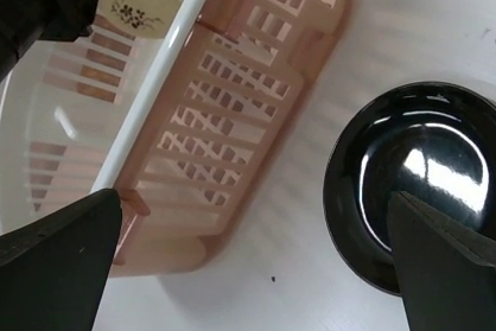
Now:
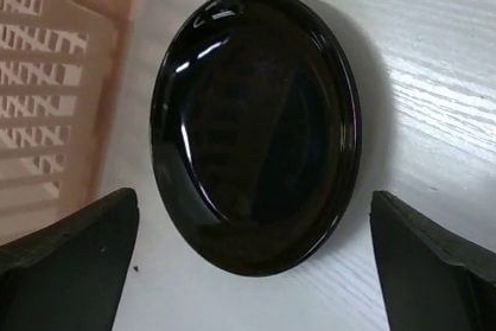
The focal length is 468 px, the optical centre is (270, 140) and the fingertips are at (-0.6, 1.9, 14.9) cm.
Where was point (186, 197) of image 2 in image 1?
[354, 227]
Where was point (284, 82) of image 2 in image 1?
[460, 159]
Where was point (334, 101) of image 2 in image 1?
out of view
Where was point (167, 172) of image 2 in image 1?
[340, 203]
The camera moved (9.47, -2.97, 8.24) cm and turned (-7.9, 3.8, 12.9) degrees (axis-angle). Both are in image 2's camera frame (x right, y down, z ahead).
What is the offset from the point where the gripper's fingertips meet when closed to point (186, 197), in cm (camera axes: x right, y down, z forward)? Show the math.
Same point in image 1: (354, 227)
Lens distortion: small
Corrected for the turn = (354, 227) rotated by (7.9, -3.8, -12.9) degrees = (331, 145)
Shift in x = 331 - 186 = 145 px
Pixels from centre = 331 - 270 = 61 px
Depth = (focal length * move right - pixels from centre * move ahead) / shift = (468 * 9.47 - 61 * 8.24) / 145 = (4431.96 - 502.64) / 145 = 3929.32 / 145 = 27.1 cm
Right of the camera = (x - centre x) * depth / focal length = (186 - 270) * 27.1 / 468 = -4.9 cm
Down from the camera = (y - centre y) * depth / focal length = (197 - 140) * 27.1 / 468 = 3.3 cm
From the fingertips = (right, down, depth) - fingertips = (-4.9, 3.3, 27.1) - (-0.6, 1.9, 14.9) = (-4.3, 1.4, 12.2) cm
Is that point where the fingertips would close? no
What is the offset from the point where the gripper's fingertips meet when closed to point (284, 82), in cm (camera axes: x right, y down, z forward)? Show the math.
Same point in image 1: (460, 159)
Lens distortion: small
Corrected for the turn = (460, 159) rotated by (7.9, -3.8, -12.9) degrees = (419, 56)
Shift in x = 419 - 284 = 135 px
Pixels from centre = 419 - 270 = 149 px
Depth = (focal length * move right - pixels from centre * move ahead) / shift = (468 * 9.47 - 149 * 8.24) / 135 = (4431.96 - 1227.76) / 135 = 3204.2 / 135 = 23.7 cm
Right of the camera = (x - centre x) * depth / focal length = (284 - 270) * 23.7 / 468 = 0.7 cm
Down from the camera = (y - centre y) * depth / focal length = (82 - 140) * 23.7 / 468 = -2.9 cm
From the fingertips = (right, down, depth) - fingertips = (0.7, -2.9, 23.7) - (-0.6, 1.9, 14.9) = (1.3, -4.8, 8.8) cm
Is that point where the fingertips would close? no
